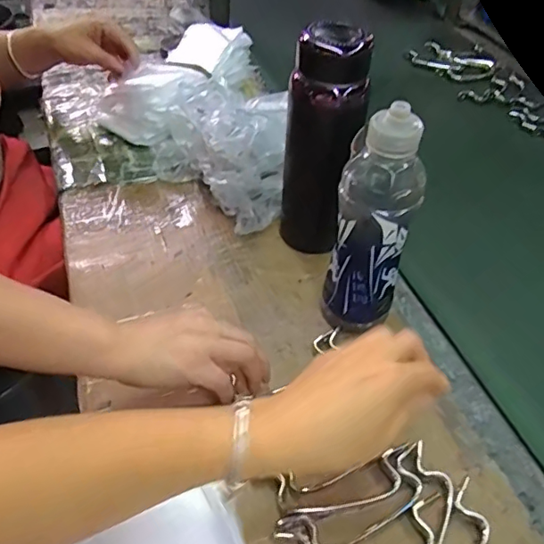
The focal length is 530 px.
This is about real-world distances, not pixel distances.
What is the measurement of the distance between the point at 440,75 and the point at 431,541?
0.799 m

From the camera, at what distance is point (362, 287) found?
494 mm

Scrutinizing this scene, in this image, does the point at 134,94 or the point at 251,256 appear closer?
the point at 251,256

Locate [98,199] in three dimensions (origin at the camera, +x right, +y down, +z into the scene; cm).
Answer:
(-21.9, -9.2, 67.1)

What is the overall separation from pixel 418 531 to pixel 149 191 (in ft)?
1.622

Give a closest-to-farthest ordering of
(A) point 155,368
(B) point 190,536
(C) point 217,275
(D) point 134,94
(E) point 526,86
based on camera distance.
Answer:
1. (B) point 190,536
2. (A) point 155,368
3. (C) point 217,275
4. (D) point 134,94
5. (E) point 526,86

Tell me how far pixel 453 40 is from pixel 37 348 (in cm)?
105.6

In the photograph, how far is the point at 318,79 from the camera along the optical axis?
48.8 cm

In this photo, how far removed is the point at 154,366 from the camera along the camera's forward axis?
407 mm

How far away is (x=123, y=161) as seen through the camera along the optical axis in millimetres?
713

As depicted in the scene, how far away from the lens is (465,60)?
1.004 meters

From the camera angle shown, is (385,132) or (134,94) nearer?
(385,132)

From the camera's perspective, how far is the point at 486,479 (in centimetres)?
43.0

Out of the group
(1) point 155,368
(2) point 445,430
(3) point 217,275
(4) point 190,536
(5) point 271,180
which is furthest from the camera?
(5) point 271,180

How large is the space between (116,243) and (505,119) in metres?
0.643

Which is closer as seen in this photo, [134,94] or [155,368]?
[155,368]

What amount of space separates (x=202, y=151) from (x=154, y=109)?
4.04 inches

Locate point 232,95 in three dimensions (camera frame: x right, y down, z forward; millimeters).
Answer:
(-46, -205, 618)

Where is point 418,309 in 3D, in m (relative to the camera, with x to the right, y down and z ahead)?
(0.153, 0.039, 0.557)

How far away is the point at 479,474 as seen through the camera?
43.2cm

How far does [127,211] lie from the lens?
0.660 meters

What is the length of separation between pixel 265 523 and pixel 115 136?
56.0 centimetres

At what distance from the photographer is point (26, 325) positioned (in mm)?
371
